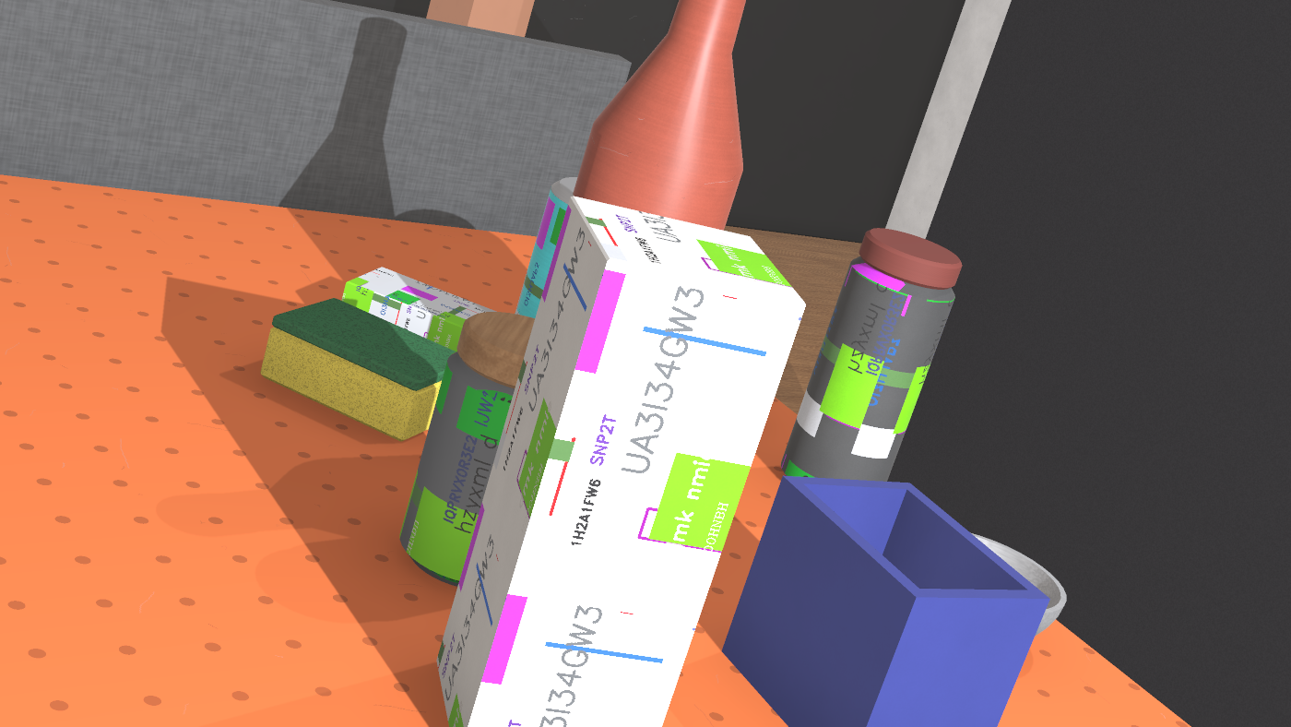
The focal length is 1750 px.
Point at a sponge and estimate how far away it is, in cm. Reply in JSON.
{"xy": [357, 365], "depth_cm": 89.5}
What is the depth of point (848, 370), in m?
0.957
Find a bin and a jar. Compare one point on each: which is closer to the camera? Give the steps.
Bin: pixel (870, 620), depth ≈ 69.8 cm
Jar: pixel (873, 358), depth ≈ 95.0 cm
Comparison: 69.8 < 95.0
Closer to the camera: bin
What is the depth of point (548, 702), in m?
0.637
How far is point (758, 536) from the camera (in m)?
0.915
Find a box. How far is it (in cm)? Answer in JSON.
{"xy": [616, 472], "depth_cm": 60.6}
